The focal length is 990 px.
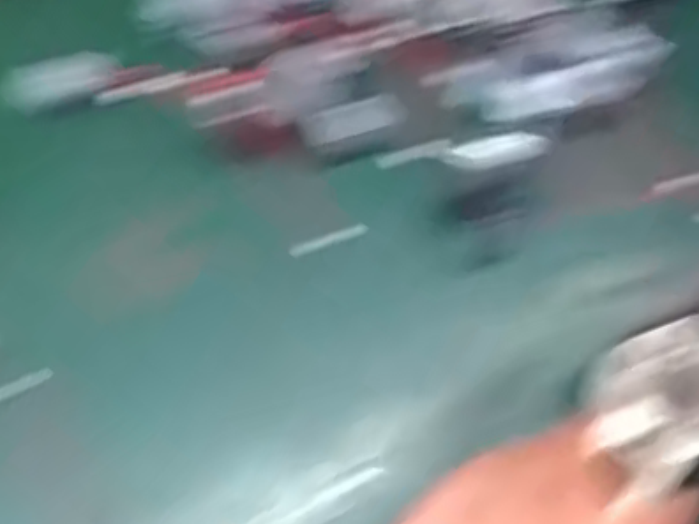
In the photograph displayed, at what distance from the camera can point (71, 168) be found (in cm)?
37.9

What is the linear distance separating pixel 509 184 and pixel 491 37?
64 mm

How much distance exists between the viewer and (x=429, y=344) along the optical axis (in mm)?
379

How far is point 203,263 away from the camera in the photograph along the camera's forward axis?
38.4 cm

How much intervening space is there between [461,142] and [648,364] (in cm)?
11.9

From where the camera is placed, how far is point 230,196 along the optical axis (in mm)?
382

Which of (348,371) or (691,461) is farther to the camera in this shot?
(348,371)

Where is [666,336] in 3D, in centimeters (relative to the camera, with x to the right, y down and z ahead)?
(9.9, 2.3, 31.8)

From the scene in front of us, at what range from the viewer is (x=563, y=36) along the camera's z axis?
41.0 centimetres

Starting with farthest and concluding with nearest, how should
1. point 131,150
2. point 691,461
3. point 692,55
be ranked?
point 692,55 → point 131,150 → point 691,461

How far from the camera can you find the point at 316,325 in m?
0.381

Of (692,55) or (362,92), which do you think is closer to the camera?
(362,92)

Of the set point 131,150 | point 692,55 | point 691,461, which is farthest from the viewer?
point 692,55

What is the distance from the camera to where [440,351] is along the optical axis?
14.92 inches

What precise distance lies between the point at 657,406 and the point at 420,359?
0.096 meters

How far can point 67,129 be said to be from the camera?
1.244 ft

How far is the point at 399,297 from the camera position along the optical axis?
0.381 meters

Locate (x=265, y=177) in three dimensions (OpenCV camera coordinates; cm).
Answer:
(-3.3, -3.3, 38.1)

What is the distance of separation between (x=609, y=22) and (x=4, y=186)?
25.3cm

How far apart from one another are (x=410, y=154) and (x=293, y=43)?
63 mm

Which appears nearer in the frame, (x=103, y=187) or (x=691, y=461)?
(x=691, y=461)

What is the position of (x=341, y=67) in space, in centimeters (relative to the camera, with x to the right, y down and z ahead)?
(-0.3, -7.5, 38.7)

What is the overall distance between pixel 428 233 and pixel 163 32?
0.136 metres
